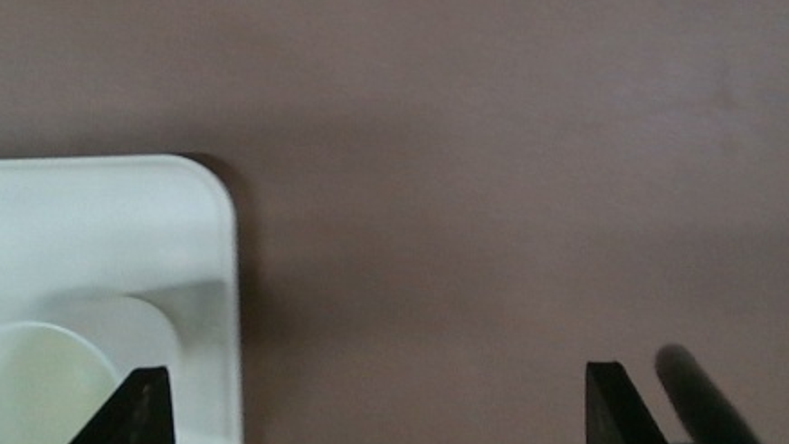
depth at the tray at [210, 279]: 341 millimetres
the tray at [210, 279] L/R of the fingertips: Left
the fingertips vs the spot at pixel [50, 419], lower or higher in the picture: Higher
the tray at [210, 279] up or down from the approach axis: Down
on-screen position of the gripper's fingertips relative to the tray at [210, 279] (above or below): Below
